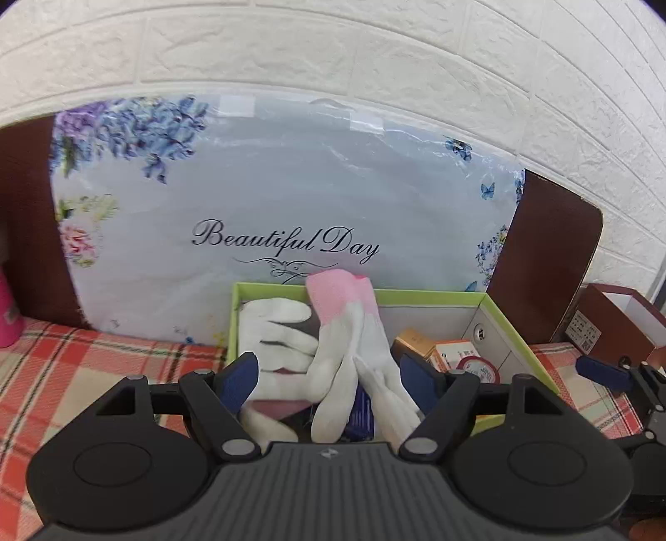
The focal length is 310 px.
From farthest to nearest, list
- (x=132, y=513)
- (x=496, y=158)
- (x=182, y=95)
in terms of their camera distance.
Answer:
1. (x=496, y=158)
2. (x=182, y=95)
3. (x=132, y=513)

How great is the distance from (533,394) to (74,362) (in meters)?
0.385

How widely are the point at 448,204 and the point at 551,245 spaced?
0.182 meters

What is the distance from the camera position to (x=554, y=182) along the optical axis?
0.282 metres

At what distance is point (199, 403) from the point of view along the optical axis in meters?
0.078

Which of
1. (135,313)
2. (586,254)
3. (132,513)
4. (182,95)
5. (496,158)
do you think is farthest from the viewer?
(586,254)

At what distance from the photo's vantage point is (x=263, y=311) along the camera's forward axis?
0.238 m

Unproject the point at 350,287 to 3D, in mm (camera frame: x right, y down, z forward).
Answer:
(18, 5, 263)

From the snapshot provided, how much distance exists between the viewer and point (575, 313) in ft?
1.371

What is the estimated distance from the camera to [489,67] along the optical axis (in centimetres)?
22.5

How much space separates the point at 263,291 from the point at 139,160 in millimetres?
165

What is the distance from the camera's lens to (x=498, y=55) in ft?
0.715

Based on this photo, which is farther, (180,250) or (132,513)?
(180,250)

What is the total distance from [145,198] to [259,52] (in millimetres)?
161

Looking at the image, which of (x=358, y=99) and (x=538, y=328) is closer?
(x=358, y=99)

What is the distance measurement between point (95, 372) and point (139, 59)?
0.308m

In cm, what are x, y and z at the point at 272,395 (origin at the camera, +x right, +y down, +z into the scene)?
(-3.9, 7.8, 19.9)

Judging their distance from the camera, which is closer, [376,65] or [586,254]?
[376,65]

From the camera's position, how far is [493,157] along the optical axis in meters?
0.262

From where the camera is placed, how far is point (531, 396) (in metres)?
0.077

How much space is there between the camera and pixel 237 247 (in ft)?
0.893

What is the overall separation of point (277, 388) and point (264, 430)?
37 millimetres

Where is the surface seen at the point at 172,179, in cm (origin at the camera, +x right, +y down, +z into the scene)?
(-13.2, -8.7, 22.7)
